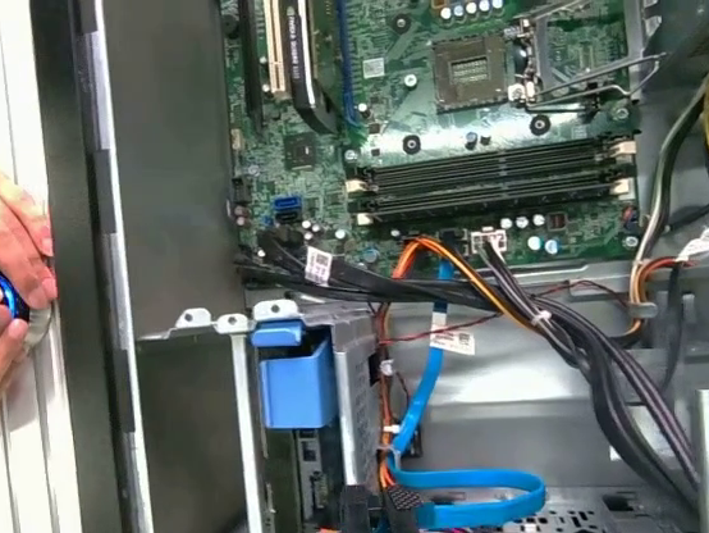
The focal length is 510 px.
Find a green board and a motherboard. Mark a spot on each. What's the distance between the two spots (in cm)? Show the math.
Green board: at (393, 63), depth ≈ 31.6 cm
Motherboard: at (393, 121), depth ≈ 31.7 cm
Offset in the image plane ≈ 3.6 cm
Depth offset = 31.7 − 31.6 = 0.1 cm
Straight-line distance = √(offset in the image plane² + depth offset²) = √(3.6² + 0.1²) = 3.6 cm
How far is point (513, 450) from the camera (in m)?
0.33
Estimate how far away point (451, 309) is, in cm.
30.3
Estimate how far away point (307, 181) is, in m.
0.33
